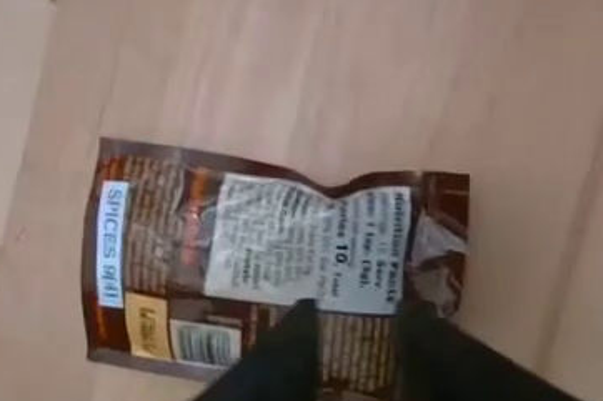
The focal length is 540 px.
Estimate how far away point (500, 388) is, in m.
0.068
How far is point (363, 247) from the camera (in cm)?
16.3
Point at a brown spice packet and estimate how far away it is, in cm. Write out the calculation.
Position in the image: (220, 238)
Endpoints: (84, 258), (459, 296)
Size in pixels = √((459 - 84)² + (296 - 258)²) = 377 px
Real size ≈ 12.1 cm
Distance from the camera = focal length × real size / size in pixels = 540 × 12.1 / 377 = 17.3 cm
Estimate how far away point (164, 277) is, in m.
0.172
